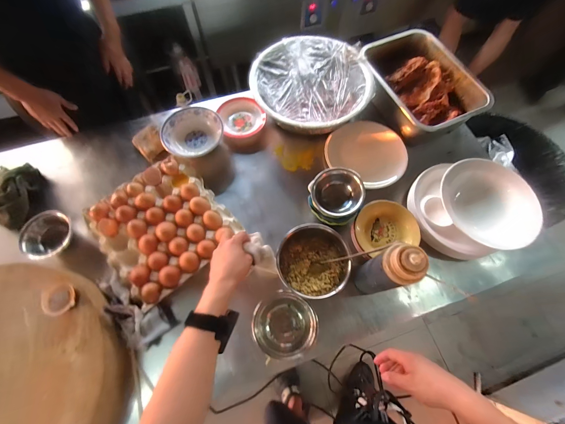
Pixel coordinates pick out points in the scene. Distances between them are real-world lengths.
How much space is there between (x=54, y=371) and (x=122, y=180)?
468 millimetres

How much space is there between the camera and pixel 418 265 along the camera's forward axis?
410mm

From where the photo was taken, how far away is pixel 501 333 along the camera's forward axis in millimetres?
1427

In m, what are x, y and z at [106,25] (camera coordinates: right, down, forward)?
(-0.633, -0.673, 0.927)

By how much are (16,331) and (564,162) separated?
1885 millimetres

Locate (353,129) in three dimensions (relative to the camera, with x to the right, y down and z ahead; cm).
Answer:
(21.6, -25.2, 78.2)

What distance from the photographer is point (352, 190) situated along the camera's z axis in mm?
623

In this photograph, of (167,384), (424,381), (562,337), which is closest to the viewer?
(167,384)

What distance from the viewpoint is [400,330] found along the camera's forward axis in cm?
133.5

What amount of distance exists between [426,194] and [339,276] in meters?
0.332

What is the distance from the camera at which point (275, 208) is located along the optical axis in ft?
2.358

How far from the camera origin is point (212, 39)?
1501 mm

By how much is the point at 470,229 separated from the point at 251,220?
537 mm

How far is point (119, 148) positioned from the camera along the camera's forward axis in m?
0.805

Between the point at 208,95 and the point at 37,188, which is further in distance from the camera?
the point at 208,95

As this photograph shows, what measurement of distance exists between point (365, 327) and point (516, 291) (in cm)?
140.1

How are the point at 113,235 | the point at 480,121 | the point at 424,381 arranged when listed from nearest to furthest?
the point at 424,381 < the point at 113,235 < the point at 480,121

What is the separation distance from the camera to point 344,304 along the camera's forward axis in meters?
0.618

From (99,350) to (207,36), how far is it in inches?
62.98

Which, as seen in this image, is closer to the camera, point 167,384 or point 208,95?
point 167,384

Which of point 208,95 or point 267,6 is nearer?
point 267,6

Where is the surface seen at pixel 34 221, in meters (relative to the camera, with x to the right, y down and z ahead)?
(-0.622, 0.024, 0.644)

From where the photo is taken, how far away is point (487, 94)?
0.744 metres
